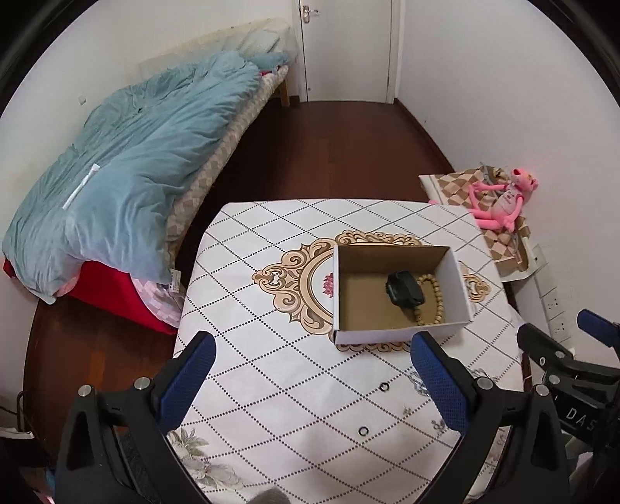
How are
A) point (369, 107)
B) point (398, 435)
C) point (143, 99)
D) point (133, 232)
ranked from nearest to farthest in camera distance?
point (398, 435) < point (133, 232) < point (143, 99) < point (369, 107)

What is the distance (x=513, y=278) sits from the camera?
1.975 feet

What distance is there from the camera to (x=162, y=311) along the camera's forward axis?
0.462 metres

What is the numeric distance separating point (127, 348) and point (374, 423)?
1.007 metres

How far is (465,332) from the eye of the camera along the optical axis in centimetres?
30.3

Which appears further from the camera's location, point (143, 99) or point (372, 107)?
point (372, 107)

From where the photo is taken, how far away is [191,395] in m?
0.077

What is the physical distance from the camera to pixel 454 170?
1.110 metres

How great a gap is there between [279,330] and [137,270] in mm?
295

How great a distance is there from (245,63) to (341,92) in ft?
3.803

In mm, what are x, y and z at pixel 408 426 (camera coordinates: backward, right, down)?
(-240, 128, 214)

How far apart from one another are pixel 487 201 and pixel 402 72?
1.672 meters

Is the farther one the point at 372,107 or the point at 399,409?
the point at 372,107

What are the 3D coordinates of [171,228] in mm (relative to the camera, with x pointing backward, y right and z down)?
(-475, -322, -80)

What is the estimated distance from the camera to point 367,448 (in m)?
0.229

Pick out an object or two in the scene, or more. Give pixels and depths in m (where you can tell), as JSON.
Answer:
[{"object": "white diamond-pattern cloth", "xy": [271, 387], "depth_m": 0.284}, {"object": "blue duvet", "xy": [135, 155], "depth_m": 0.382}, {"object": "open cardboard box", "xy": [460, 294], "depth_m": 0.276}, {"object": "wooden bead bracelet", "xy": [433, 297]}, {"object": "black watch", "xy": [403, 288], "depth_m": 0.311}]

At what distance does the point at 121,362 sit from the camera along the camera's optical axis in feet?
2.302

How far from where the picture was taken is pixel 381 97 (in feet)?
6.065
